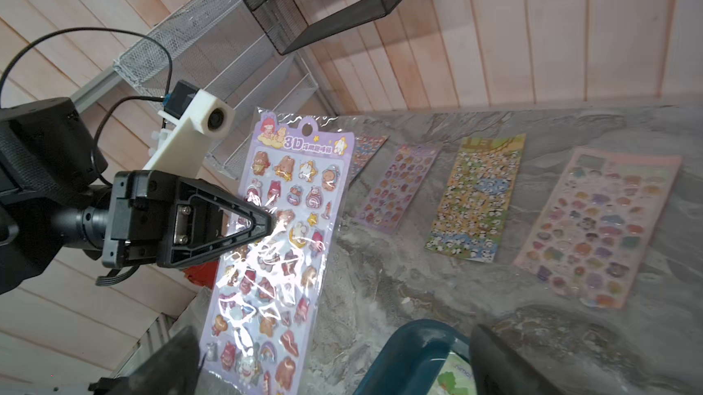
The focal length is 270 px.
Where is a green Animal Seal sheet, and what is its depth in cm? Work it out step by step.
Pixel: (468, 227)
Edge pixels: (448, 183), (509, 202)
Size in pixels = sqrt((509 - 448)^2 + (202 - 183)^2) = 64 px
Actual size: about 9.7 cm
Distance = focal length * actual size / size in pixels = 270 * 9.7 / 64 = 40.9 cm
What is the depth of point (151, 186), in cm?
19.8
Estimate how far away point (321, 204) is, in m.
0.203
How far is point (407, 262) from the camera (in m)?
0.425
